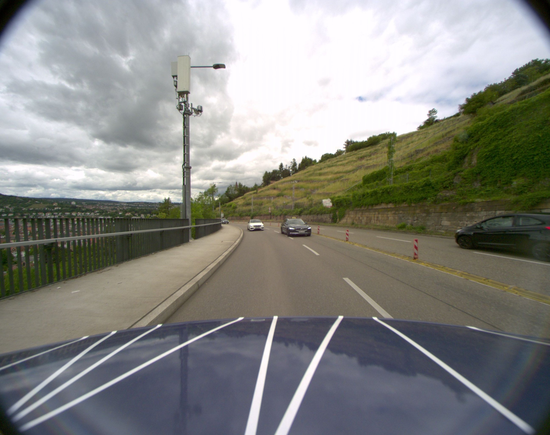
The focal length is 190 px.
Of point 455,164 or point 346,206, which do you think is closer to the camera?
point 455,164

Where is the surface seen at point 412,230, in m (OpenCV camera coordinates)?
(10.41, 0.83, 14.70)

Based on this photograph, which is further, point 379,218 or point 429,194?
point 379,218

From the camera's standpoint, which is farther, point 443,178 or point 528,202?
point 443,178

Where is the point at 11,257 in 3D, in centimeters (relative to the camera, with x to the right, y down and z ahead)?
(-423, 60, 310)

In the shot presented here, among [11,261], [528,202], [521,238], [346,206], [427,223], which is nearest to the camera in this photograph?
[11,261]

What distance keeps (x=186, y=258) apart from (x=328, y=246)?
739 cm

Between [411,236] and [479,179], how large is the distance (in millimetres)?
5148

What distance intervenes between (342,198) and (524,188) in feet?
57.9

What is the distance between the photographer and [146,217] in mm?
12028

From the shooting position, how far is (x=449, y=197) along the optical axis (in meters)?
12.9

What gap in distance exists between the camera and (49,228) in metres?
3.77

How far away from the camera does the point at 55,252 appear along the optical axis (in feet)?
12.8

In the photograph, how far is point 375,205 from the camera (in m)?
20.1

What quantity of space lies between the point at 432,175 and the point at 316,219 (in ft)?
63.4

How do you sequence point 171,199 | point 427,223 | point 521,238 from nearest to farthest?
point 521,238, point 427,223, point 171,199

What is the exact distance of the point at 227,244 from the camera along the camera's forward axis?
11165mm

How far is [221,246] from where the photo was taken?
1021 cm

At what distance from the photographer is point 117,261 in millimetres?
5481

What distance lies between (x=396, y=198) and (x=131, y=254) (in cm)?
1908

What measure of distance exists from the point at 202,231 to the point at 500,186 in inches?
719

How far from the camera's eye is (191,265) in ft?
20.5

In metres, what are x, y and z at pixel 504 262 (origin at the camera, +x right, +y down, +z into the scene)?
(7.72, 1.44, 6.54)
